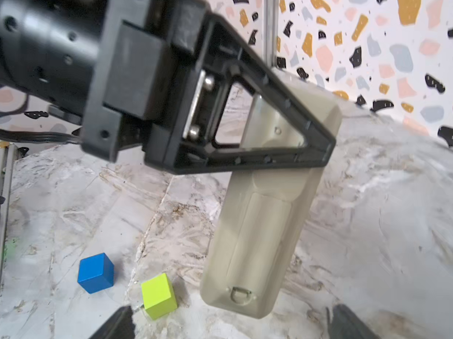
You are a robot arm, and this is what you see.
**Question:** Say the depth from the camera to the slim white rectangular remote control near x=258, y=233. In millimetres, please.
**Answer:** 138 mm.

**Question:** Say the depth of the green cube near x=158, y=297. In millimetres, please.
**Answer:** 269 mm.

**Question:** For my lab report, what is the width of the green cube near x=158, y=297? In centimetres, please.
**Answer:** Something like 3.4 cm.

